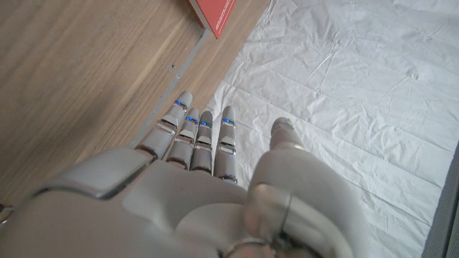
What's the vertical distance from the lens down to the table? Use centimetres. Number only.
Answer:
17.0
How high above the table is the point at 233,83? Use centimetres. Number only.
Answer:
4.5
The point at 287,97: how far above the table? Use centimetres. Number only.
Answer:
24.5
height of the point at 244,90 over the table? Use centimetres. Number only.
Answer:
9.4
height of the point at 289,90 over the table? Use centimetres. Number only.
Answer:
23.9
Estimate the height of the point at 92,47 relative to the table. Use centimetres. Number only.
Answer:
0.0
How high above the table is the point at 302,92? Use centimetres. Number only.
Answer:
28.2
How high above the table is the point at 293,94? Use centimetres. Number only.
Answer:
25.6
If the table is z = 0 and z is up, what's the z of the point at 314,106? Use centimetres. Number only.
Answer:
34.4
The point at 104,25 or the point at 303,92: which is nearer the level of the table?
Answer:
point at 104,25
